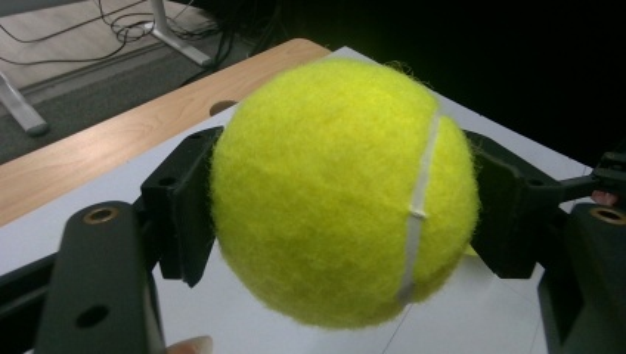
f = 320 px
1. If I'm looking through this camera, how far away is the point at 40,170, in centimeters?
34
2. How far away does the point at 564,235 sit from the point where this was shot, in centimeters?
7
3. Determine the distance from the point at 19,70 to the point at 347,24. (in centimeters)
149
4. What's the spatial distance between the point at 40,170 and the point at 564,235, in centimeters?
44
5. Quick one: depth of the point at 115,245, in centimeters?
6
